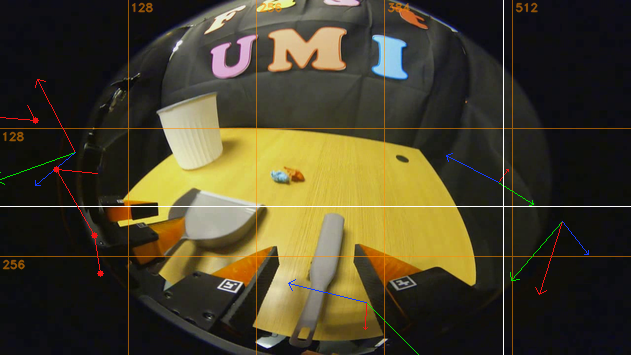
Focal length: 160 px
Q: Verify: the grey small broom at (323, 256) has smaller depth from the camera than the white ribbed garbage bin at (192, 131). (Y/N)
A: Y
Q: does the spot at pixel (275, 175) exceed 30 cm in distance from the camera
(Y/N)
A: Y
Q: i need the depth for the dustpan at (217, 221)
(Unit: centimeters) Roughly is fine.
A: Approximately 28 cm
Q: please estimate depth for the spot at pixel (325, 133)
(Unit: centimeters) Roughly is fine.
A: Approximately 66 cm
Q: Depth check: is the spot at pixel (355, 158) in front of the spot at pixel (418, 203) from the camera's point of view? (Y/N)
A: N
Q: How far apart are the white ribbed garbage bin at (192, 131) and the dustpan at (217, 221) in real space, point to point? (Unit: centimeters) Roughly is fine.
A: Approximately 33 cm
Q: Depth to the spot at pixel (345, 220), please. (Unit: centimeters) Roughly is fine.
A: Approximately 31 cm
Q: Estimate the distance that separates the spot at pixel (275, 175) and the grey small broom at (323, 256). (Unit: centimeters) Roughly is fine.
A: Approximately 26 cm
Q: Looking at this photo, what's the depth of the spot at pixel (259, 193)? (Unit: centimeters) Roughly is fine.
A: Approximately 36 cm
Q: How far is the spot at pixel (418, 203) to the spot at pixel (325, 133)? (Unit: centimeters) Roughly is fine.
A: Approximately 49 cm
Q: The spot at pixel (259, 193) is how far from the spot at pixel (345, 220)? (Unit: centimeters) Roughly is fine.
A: Approximately 21 cm
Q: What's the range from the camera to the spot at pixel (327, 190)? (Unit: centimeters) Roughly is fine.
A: Approximately 38 cm
